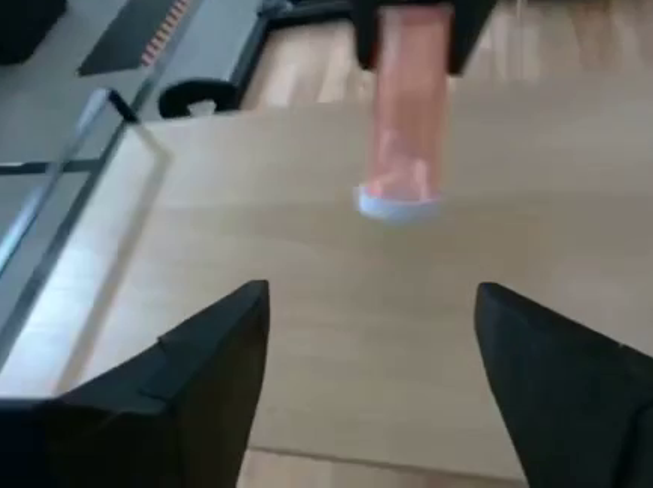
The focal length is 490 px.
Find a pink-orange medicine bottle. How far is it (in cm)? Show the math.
Position in the image: (400, 187)
Edge pixels: (396, 222), (415, 6)
Span in the image = sqrt((415 - 396)**2 + (222 - 6)**2) = 217 px
Real span ~ 6.3 cm
Depth = focal length * real span / span in the image = 490 * 6.3 / 217 = 14.2 cm
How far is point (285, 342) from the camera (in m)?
0.21
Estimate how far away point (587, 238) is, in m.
0.20
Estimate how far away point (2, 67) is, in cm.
282.5
